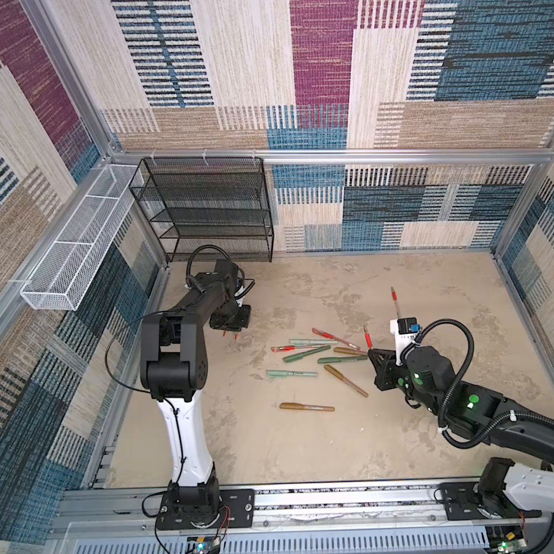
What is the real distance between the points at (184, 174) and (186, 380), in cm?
68.4
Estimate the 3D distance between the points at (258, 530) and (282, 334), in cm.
47.4
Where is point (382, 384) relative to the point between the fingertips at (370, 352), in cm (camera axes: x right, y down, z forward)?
1.0, 4.5, -10.0
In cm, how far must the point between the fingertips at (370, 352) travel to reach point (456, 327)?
20.9
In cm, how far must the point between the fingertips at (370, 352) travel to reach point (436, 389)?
21.6
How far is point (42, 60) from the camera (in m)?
0.735
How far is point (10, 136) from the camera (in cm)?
65.5
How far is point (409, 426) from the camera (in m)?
0.858
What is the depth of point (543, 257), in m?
1.030
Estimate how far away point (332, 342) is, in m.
1.003
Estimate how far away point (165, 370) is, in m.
0.561
